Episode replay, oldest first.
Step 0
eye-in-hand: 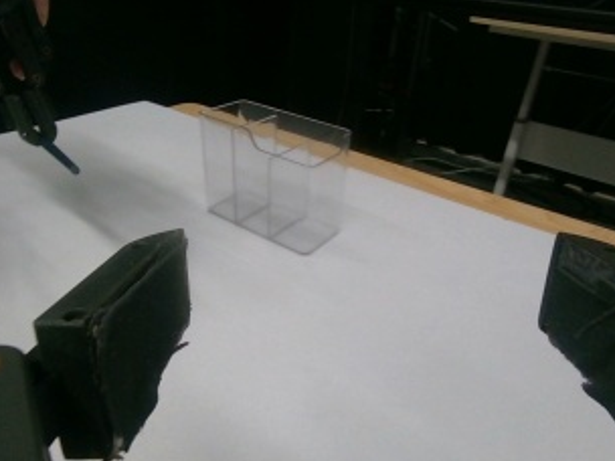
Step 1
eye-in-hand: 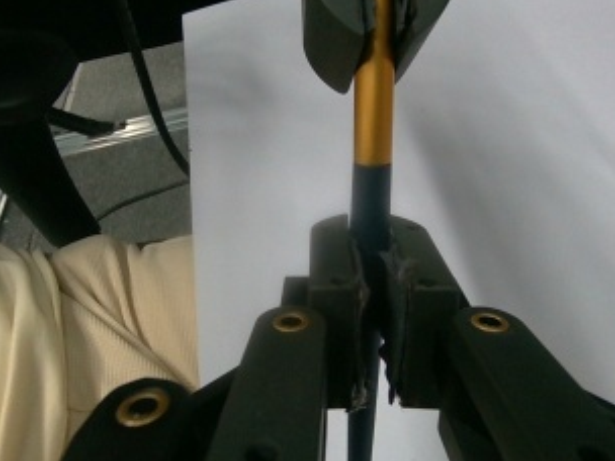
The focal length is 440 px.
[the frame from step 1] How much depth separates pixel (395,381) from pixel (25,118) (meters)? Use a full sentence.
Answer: The difference in camera distance, pixel (25,118) minus pixel (395,381), is 0.24 m.
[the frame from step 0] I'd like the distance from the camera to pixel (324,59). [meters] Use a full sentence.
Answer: The camera is separated from pixel (324,59) by 1.53 m.
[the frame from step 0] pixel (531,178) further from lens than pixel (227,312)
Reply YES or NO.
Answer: YES
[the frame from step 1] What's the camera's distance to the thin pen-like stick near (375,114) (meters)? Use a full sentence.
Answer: Looking through the camera, the thin pen-like stick near (375,114) is about 0.08 m away.
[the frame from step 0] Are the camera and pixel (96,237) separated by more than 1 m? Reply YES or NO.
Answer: NO
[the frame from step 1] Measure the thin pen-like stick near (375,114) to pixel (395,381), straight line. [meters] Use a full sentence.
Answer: Measured point to point, the thin pen-like stick near (375,114) and pixel (395,381) are 0.05 m apart.
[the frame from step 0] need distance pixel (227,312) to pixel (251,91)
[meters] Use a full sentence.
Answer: The distance from pixel (227,312) to pixel (251,91) is 1.50 m.
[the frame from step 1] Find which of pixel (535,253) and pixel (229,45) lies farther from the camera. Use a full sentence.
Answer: Of pixel (535,253) and pixel (229,45), the one farther from the camera is pixel (229,45).
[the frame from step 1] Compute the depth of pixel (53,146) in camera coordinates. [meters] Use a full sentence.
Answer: The distance from the camera to pixel (53,146) comes out to 0.44 m.
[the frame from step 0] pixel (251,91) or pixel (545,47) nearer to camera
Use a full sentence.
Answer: The nearer to the camera, of pixel (251,91) and pixel (545,47), is pixel (545,47).
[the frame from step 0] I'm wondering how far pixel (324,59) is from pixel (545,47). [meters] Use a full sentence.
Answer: The distance separating pixel (545,47) and pixel (324,59) is roughly 0.73 m.
